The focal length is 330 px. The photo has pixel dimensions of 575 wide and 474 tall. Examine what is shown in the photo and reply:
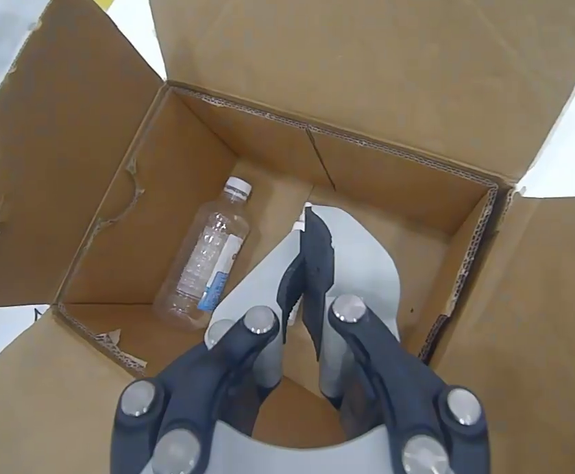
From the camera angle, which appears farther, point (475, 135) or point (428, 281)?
point (428, 281)

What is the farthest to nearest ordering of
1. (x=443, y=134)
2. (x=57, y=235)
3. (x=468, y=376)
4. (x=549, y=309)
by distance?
(x=57, y=235) > (x=443, y=134) > (x=468, y=376) > (x=549, y=309)

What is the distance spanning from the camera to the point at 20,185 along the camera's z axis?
230mm

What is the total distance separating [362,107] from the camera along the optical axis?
22.0cm

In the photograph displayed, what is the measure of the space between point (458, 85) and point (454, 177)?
61 mm

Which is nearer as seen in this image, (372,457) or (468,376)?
(372,457)

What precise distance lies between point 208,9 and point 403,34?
0.479 feet

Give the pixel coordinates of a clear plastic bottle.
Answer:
[203,259]

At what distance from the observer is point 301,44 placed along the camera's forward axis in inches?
8.46

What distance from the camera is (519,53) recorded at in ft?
0.50

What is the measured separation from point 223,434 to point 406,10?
207 mm

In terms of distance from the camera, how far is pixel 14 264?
244mm

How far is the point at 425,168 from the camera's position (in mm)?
225

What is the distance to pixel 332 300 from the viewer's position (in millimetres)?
95

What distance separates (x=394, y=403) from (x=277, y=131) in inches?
10.39

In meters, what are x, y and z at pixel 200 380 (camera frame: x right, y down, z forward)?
(-0.020, 0.032, 0.074)

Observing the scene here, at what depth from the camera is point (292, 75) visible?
23.5 cm

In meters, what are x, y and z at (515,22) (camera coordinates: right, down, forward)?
(0.111, -0.105, 0.146)
